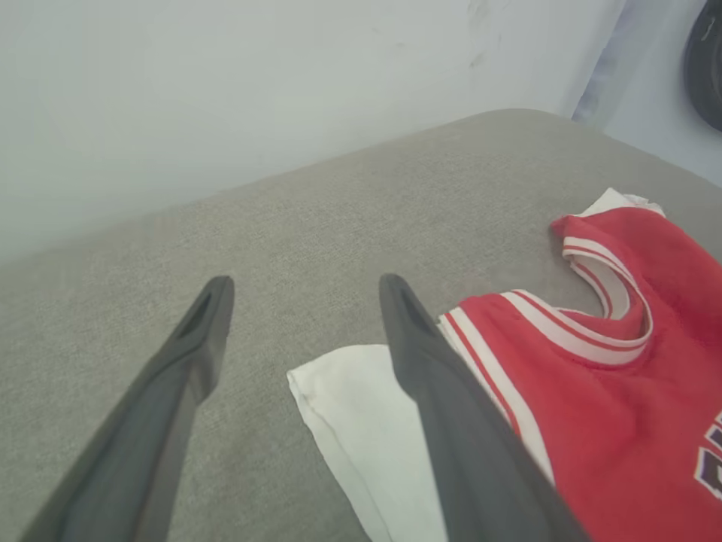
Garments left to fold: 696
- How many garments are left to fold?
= 696 garments
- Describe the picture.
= A red and white jersey-like garment lies on a grey surface in front of a pale wall, with two open dark gripper fingers in the foreground.
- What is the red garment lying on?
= The red garment is lying on a grey surface.
- quick q: the sleeve located at 361,421 farther from cam than the spot at pixel 611,213?
= no
- For my depth test, please say which of the spot at pixel 619,330 and the spot at pixel 13,89 is the farther object.
= spot at pixel 13,89
- Please compute the straight-line distance between the spot at pixel 188,348 and the spot at pixel 611,213. Measure in cm.
= 34.7
- distance camera the spot at pixel 15,220
Measure in cm.
= 38.9
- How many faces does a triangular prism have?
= A triangular prism has five faces.
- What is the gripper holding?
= Nothing, its jaws are open
